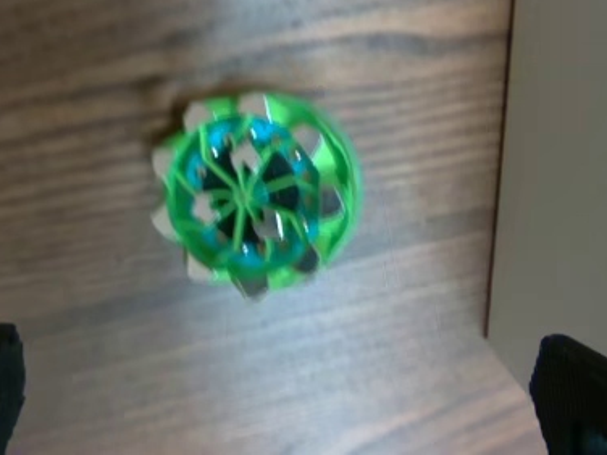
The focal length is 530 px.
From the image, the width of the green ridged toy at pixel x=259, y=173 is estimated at 4.9 centimetres.
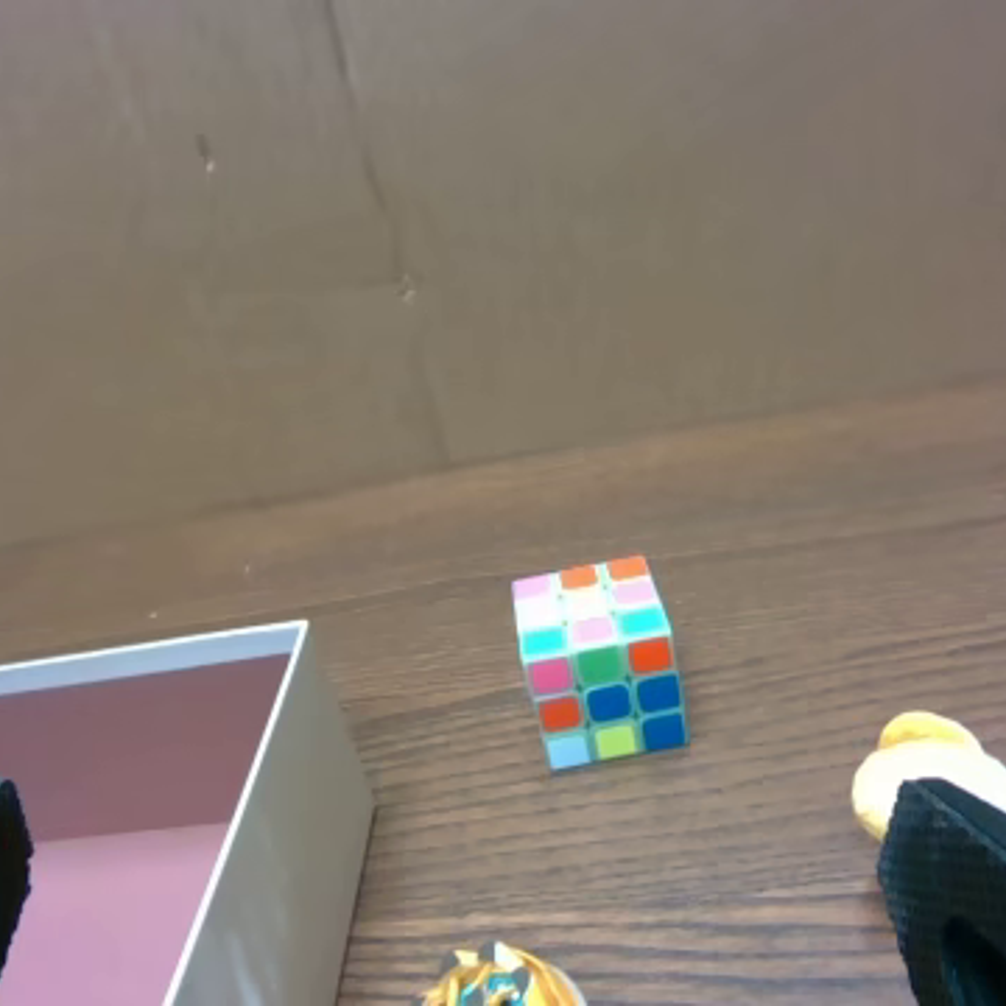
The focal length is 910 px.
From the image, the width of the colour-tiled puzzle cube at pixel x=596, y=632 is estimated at 5.5 centimetres.
